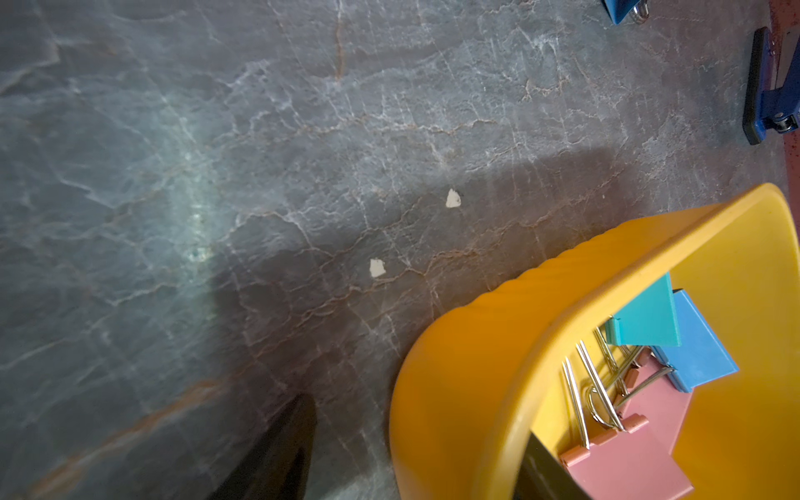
Measured left/right from the fingertips, the blue clip seen at [701, 361] sits 7 inches to the right.
The forward distance from the fingertips along the tool axis to the blue clip seen at [701, 361] is 2 inches.
